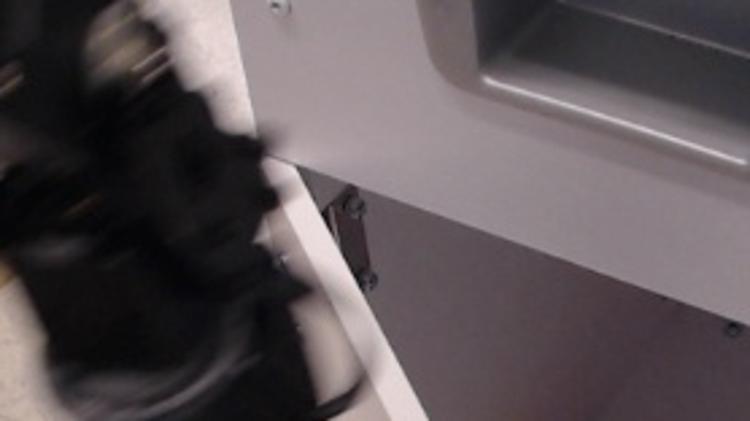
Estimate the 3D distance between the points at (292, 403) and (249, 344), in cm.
2.7
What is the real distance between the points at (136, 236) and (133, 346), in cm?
2.6
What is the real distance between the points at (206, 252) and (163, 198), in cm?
2.0
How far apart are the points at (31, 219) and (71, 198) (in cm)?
0.8
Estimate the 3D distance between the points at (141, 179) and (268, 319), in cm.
7.0
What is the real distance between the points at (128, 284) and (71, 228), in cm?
1.4
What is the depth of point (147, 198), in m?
0.282
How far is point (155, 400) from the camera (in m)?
0.313
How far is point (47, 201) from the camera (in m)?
0.303
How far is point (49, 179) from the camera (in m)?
0.307
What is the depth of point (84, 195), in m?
0.303
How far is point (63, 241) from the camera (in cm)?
29.4
